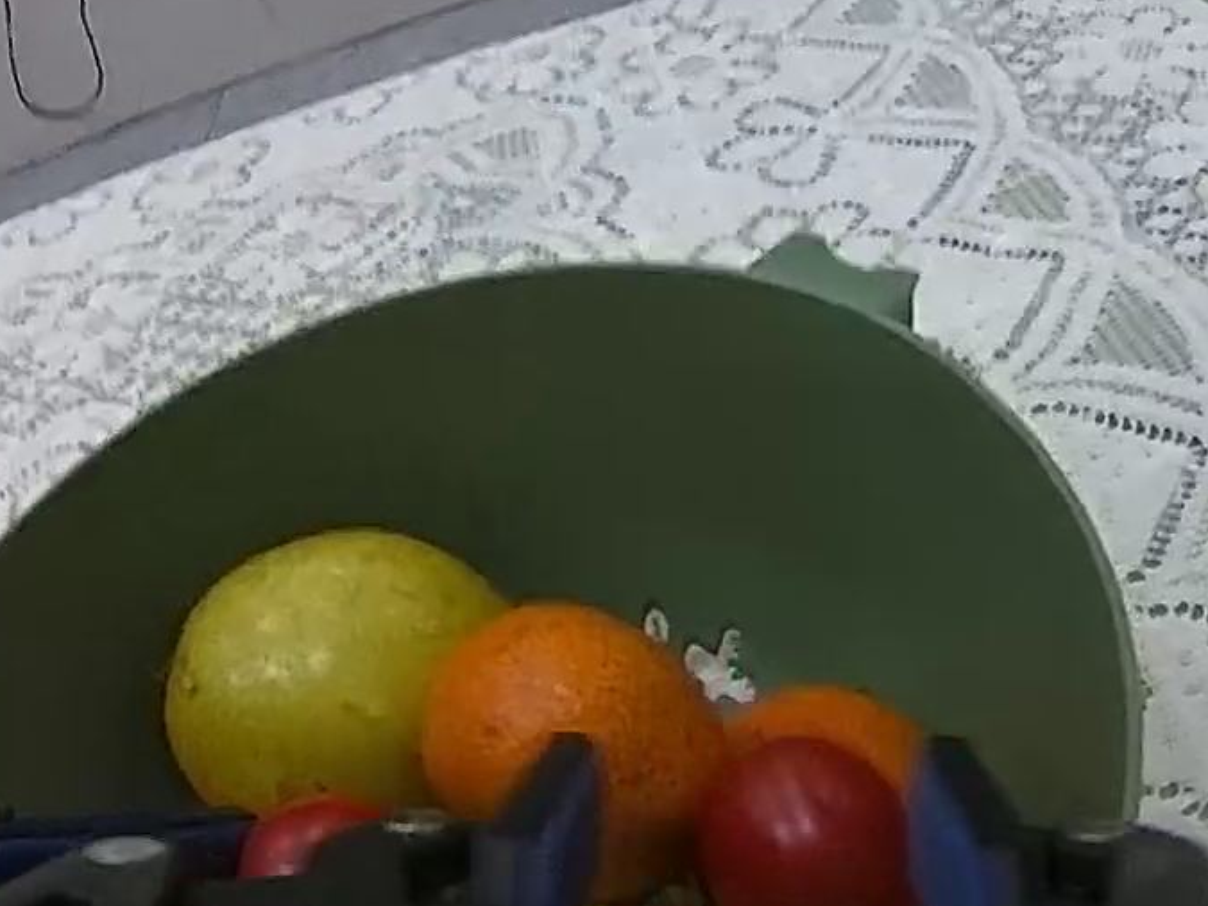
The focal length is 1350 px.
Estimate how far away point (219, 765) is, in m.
0.210
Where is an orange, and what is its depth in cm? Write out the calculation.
Location: (546, 668)
Opposite edges: (445, 660), (695, 810)
Apparent span = sqrt((695 - 445)^2 + (810 - 660)^2) = 292 px
True span ≈ 4.3 cm
Distance = focal length * true span / apparent span = 1350 * 4.3 / 292 = 19.9 cm
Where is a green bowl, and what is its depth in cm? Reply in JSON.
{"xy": [725, 450], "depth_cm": 24.4}
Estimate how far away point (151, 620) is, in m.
0.235
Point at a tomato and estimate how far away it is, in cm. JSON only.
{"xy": [804, 829], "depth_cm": 17.3}
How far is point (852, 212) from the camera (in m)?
0.385
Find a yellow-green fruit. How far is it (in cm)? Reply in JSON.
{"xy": [297, 677], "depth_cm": 21.1}
